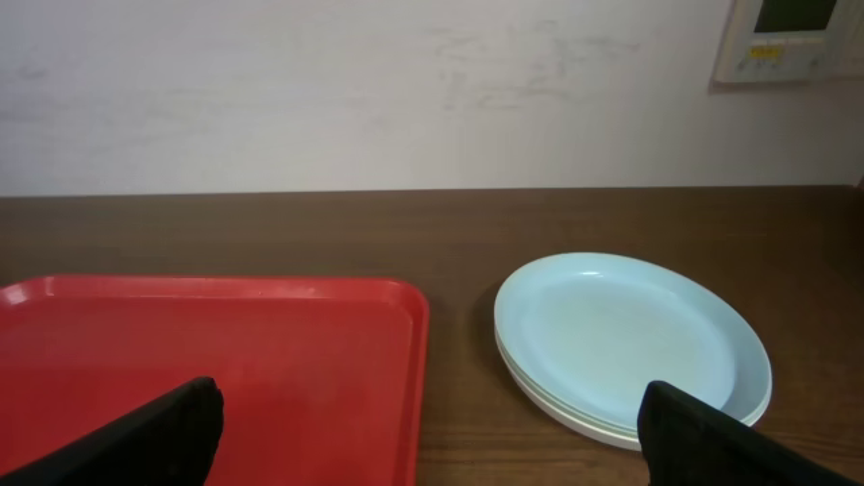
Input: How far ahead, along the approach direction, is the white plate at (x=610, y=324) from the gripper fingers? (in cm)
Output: 22.4 cm.
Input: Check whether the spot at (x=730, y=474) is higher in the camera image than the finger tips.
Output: No.
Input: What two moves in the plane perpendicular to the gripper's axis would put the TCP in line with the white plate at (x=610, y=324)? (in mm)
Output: Right 147 mm and down 138 mm.
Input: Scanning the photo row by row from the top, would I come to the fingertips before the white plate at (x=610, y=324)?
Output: No.
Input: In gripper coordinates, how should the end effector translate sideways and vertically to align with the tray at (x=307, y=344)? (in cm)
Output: Left 10.0 cm and down 15.3 cm.
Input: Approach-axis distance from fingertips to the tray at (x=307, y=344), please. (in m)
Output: 0.216 m.
